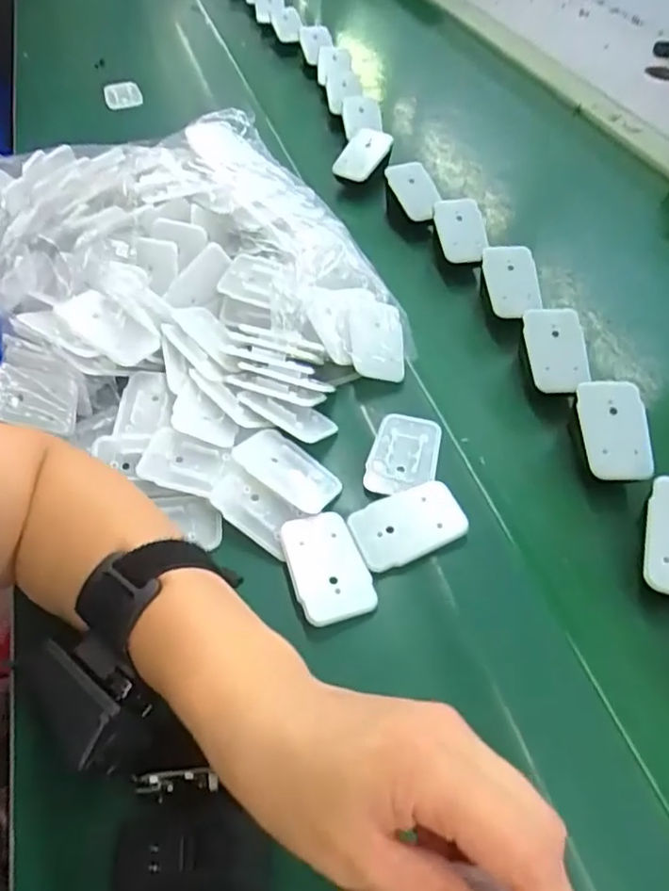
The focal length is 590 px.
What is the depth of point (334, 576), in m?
0.348
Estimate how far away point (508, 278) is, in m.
0.485
